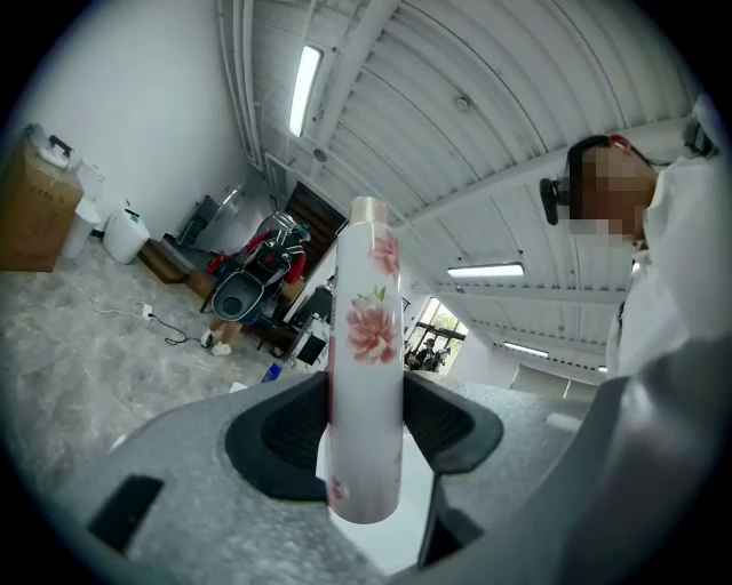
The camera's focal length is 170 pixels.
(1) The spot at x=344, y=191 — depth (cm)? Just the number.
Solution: 294.5
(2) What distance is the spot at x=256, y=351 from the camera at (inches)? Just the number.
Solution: 82.3
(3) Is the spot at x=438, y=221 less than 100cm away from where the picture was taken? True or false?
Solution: false
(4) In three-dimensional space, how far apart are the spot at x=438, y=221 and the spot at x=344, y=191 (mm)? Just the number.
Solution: 1772
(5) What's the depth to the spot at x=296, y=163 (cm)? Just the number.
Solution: 270.3
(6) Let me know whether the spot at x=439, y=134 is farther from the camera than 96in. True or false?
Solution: false
